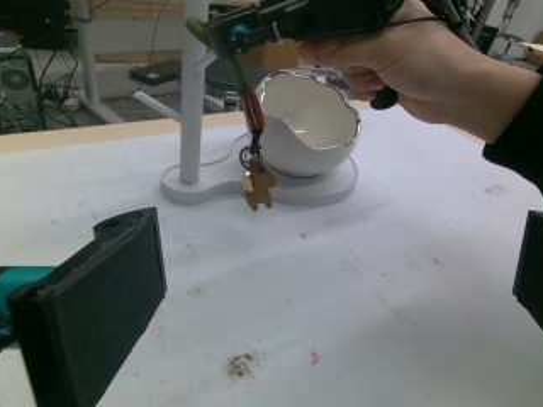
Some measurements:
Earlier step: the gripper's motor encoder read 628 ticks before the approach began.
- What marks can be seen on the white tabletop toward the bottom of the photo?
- The tabletop has a dark, speckled brownish smudge and a small reddish spot.
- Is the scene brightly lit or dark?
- Brightly lit
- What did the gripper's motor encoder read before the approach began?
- The motor encoder read 628 ticks.
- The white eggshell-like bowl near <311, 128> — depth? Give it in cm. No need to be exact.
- ~48cm
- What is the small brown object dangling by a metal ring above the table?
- It is a keychain with a small brown animal-like charm.
